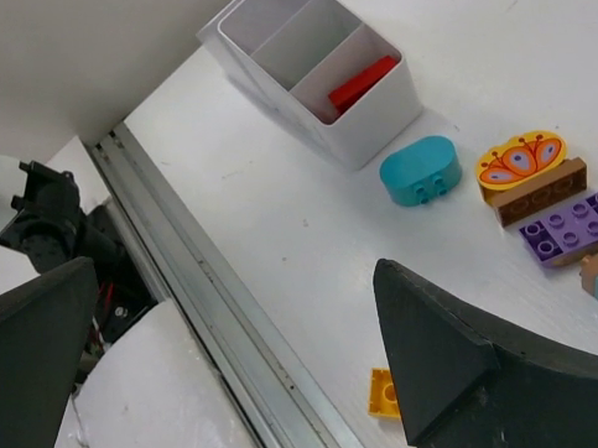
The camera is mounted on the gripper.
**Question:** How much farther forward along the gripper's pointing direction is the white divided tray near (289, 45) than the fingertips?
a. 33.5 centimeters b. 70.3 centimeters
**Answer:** a

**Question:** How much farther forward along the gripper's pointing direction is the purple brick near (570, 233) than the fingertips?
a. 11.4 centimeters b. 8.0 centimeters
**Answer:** a

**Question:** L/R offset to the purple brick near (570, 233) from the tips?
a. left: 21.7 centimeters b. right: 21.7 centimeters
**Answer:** b

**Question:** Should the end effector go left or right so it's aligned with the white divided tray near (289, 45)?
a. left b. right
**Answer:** b

